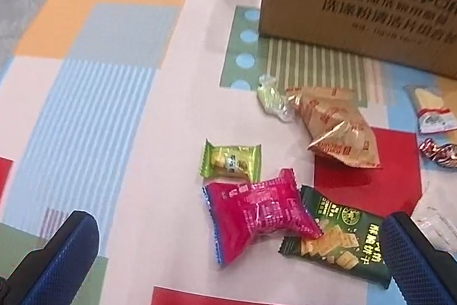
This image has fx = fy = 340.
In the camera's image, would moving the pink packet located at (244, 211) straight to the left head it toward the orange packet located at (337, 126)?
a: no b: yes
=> a
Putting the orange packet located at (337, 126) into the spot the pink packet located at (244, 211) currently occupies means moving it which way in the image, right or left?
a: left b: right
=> a
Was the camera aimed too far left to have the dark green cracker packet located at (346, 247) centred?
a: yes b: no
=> a
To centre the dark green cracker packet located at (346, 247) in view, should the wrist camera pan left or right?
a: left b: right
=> b
